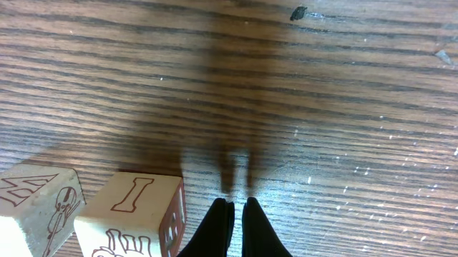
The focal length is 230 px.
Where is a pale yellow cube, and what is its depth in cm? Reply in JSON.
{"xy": [131, 220], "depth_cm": 7.9}
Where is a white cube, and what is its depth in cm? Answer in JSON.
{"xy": [41, 199], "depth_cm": 9.0}
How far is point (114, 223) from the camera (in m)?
0.079
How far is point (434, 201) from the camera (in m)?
0.095
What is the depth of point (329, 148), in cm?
9.1
